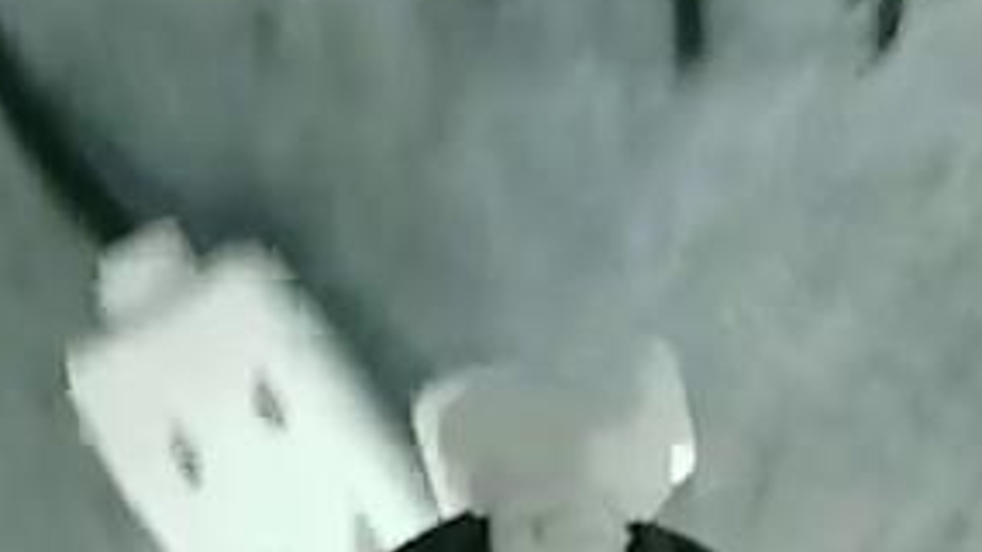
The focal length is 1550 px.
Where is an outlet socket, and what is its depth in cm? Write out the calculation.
Location: (236, 436)
Edge pixels: (117, 490), (337, 341)
Span in the image = √((337 - 117)² + (490 - 341)²) = 266 px
True span ≈ 3.2 cm
Distance = focal length × true span / span in the image = 1550 × 3.2 / 266 = 18.6 cm
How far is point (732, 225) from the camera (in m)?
0.215
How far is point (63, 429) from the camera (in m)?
0.203
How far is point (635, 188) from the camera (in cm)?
21.3
